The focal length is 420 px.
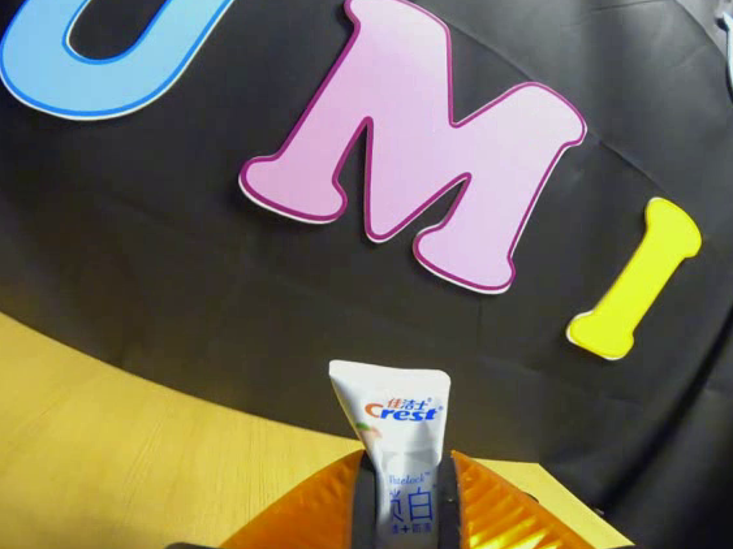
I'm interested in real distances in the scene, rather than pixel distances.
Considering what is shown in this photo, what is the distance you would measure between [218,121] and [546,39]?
0.42m

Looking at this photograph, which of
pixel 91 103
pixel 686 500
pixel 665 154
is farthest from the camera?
pixel 686 500

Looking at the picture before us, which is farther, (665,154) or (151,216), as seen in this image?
(665,154)

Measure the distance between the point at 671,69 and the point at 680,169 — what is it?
0.19 metres

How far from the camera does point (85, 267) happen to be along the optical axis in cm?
42.2

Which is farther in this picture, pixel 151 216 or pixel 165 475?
pixel 151 216

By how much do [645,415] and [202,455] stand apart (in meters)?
0.81

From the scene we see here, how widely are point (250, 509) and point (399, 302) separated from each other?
320mm

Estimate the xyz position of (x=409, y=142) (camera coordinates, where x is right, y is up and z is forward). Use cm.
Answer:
(4.5, 16.6, 44.0)

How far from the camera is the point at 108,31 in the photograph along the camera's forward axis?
1.038ft

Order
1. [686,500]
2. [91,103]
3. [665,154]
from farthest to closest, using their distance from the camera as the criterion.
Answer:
[686,500]
[665,154]
[91,103]

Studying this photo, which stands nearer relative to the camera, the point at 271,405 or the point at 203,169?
the point at 203,169

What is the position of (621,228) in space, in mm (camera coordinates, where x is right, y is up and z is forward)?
(374, 79, 531)

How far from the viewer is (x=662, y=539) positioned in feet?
1.96

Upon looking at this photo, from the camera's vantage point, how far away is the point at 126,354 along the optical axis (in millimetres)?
482

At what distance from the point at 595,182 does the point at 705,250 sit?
314 mm

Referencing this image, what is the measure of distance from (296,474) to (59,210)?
1.501 ft

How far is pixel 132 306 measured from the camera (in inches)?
17.82

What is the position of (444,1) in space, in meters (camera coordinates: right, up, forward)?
(0.081, 0.370, 0.393)

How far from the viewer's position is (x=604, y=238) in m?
0.53

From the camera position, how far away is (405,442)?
129 mm

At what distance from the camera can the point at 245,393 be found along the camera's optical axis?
0.53 metres

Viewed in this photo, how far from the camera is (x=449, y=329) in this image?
523 millimetres
